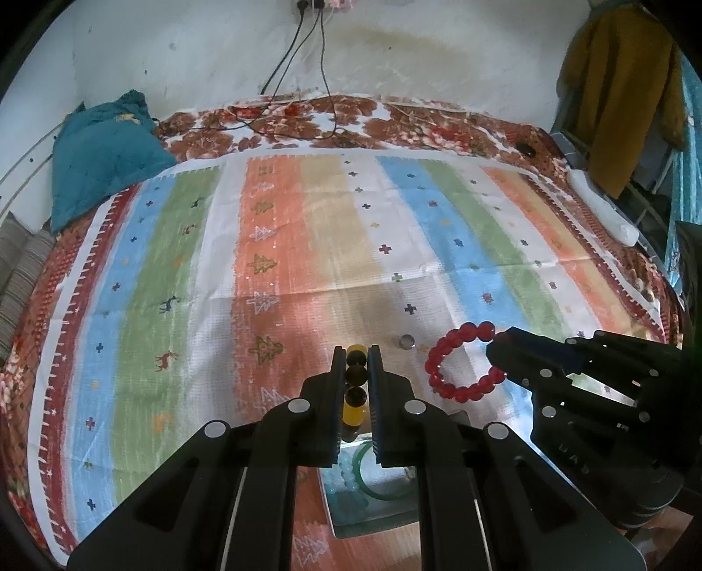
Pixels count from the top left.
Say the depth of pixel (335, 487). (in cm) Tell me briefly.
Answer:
From the viewpoint of this photo, pixel (335, 487) is 21.8 centimeters away.
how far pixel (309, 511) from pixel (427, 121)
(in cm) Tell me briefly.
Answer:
Straight-line distance, pixel (309, 511) to pixel (427, 121): 103.5 centimeters.
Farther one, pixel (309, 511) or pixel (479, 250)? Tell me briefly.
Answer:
Ranking pixel (309, 511) and pixel (479, 250) by depth, the farther comes out as pixel (479, 250).
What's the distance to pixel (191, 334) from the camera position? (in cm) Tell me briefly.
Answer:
The depth of pixel (191, 334) is 29.5 centimeters.
